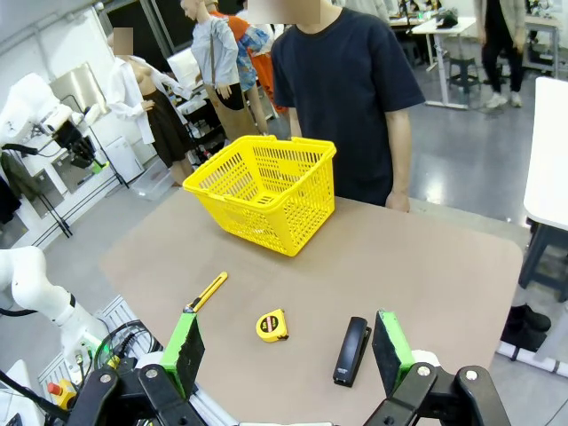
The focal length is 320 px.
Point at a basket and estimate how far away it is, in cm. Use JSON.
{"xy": [264, 186], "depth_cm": 99.5}
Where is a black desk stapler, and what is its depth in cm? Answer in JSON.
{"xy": [358, 333], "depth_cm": 51.0}
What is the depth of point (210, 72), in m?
2.036
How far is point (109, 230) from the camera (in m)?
3.108
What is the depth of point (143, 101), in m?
2.098
